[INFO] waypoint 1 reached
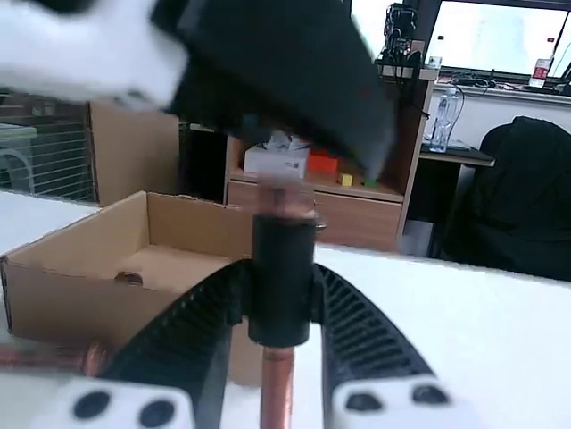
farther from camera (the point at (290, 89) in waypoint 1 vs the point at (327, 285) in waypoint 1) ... point at (327, 285) in waypoint 1
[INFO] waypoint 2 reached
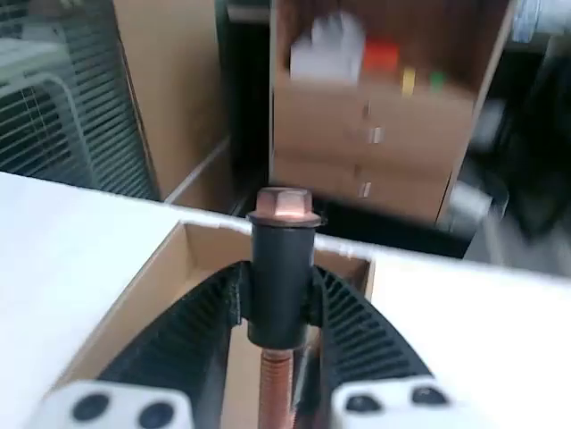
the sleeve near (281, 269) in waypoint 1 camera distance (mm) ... 113
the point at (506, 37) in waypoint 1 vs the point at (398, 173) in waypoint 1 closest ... point at (398, 173) in waypoint 1
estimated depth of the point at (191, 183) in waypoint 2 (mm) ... 1306
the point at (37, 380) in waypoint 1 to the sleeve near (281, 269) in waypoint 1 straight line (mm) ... 170
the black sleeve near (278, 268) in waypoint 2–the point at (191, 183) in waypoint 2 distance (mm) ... 1238
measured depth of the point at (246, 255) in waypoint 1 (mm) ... 360
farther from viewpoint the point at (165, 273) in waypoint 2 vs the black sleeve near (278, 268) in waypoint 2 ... point at (165, 273) in waypoint 2
